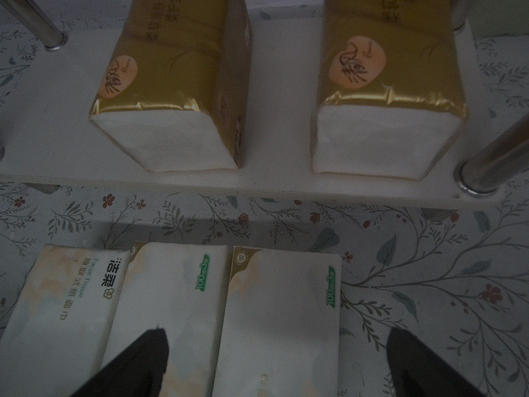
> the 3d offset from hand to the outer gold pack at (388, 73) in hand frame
5.7 cm to the right, then 9.1 cm up, then 7.9 cm forward.
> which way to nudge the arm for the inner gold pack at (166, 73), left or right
Left.
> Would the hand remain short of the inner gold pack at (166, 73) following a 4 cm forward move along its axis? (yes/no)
Yes.
